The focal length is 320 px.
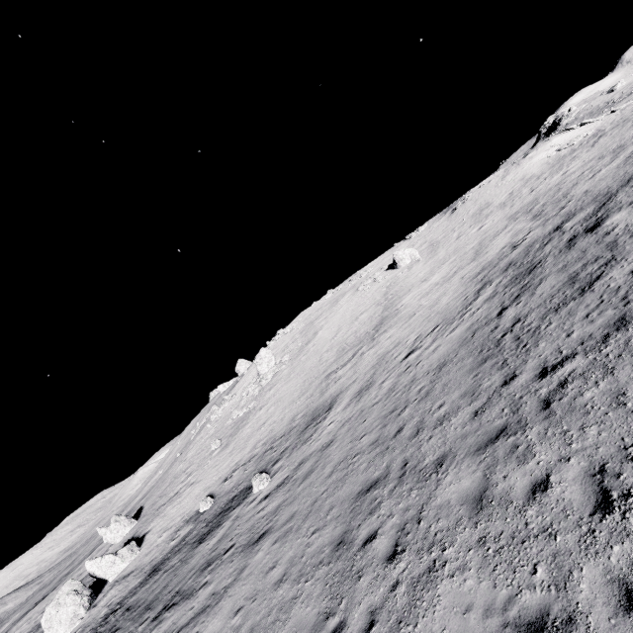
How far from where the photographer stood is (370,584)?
658cm

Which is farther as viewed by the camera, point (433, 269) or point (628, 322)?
point (433, 269)

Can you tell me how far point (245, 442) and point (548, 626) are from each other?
27.1 meters

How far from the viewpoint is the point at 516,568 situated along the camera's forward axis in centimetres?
485

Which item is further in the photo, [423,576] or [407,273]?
[407,273]

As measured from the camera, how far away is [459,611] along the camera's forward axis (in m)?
4.91

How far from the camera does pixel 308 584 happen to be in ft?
26.2

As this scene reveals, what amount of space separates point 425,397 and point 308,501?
5.93m

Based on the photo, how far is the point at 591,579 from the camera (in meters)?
4.11

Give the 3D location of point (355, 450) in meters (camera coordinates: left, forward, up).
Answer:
(-1.56, 12.66, -5.36)

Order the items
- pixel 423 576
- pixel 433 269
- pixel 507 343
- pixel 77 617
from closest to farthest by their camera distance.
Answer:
pixel 423 576 < pixel 507 343 < pixel 77 617 < pixel 433 269

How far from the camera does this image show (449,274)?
89.9 feet

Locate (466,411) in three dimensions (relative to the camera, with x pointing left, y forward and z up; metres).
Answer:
(-4.44, 9.38, -2.83)

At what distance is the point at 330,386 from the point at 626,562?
21002 mm

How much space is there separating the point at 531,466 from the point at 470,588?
252 cm

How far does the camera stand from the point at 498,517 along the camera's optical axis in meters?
5.77

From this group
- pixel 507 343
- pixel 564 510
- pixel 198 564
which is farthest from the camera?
pixel 198 564

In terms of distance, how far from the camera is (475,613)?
15.5 feet

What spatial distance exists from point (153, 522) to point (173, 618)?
65.7 ft

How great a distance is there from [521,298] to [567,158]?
30447mm

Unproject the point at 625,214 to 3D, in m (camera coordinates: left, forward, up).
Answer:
(-12.83, 13.14, 4.25)

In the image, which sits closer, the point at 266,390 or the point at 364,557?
the point at 364,557

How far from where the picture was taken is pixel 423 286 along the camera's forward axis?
30.0 m
